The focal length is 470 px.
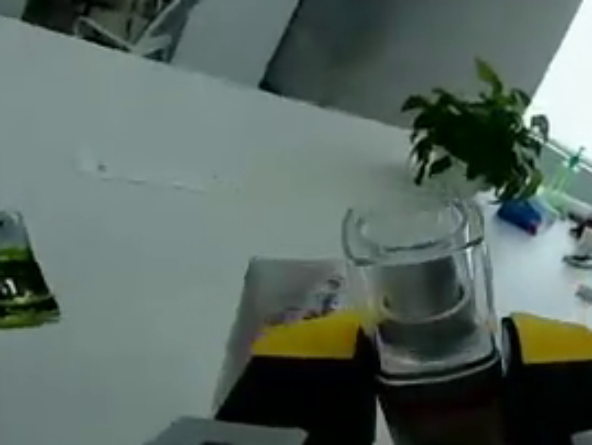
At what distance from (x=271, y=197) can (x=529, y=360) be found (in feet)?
2.430

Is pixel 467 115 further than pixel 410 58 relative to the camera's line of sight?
No

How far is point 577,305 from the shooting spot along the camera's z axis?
86.2cm

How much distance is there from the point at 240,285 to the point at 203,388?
0.179 m

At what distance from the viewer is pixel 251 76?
3225 mm

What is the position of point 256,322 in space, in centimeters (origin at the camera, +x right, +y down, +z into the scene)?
(-2.9, 6.7, 31.1)

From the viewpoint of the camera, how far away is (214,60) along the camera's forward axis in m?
3.024

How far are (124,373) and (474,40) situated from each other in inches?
113.36

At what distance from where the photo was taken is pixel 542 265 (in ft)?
3.295

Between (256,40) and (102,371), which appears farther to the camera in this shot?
(256,40)

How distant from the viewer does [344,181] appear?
3.350 feet

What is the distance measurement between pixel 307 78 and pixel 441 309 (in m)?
3.932

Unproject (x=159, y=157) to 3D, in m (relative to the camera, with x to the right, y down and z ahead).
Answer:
(-0.231, -0.095, 0.755)

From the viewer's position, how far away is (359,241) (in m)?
0.101

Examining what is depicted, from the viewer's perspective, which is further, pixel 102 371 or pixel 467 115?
pixel 467 115

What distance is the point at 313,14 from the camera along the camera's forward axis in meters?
3.809

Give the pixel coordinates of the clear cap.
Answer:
(419,263)

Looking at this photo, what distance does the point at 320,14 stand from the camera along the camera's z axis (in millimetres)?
3739
